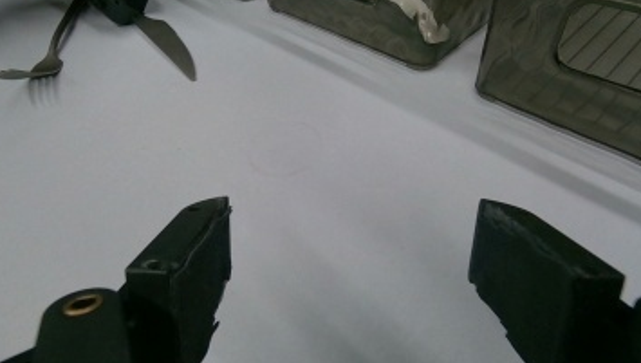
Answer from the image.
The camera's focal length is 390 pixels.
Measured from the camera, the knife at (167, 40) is 29.7 cm away.
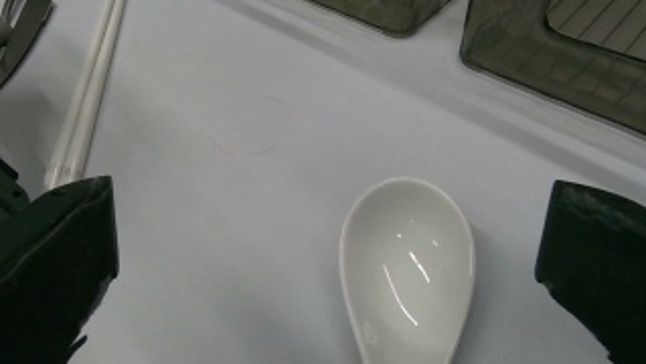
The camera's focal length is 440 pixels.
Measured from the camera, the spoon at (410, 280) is 15.4 cm away.
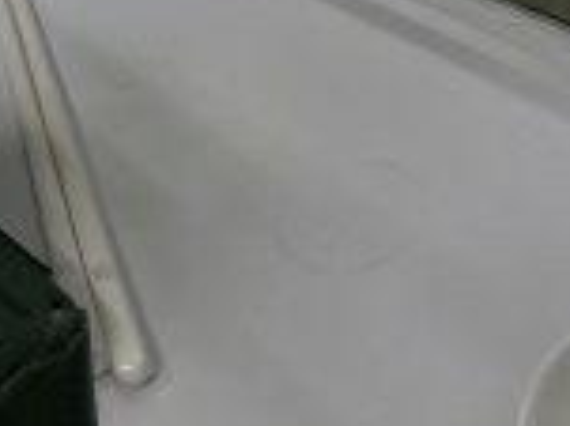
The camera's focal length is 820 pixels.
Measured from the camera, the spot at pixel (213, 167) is 23.8 cm away.
